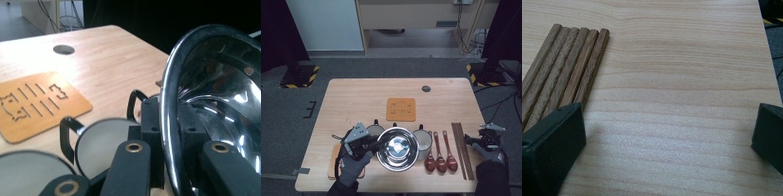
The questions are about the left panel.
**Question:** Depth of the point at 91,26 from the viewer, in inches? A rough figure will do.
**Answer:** 61 inches

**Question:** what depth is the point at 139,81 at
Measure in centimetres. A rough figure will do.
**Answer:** 47 centimetres

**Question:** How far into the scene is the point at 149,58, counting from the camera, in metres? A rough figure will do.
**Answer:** 0.57 metres

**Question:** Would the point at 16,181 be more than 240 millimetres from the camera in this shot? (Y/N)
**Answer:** N

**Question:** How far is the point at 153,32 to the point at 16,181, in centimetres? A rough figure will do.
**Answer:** 151 centimetres

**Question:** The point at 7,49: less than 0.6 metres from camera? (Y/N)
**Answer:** Y

